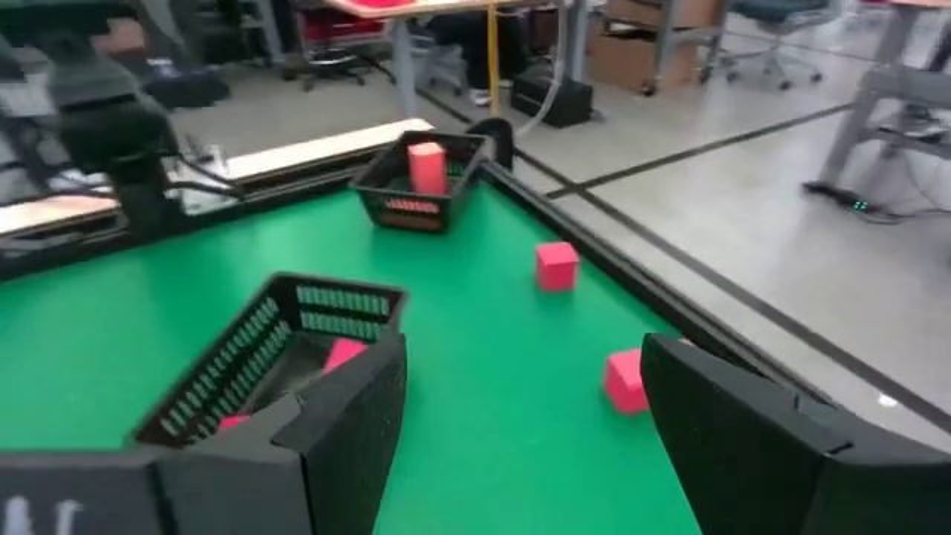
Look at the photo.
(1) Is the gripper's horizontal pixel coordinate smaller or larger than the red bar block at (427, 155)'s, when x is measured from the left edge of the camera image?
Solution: larger
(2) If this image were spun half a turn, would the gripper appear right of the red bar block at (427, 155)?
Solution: no
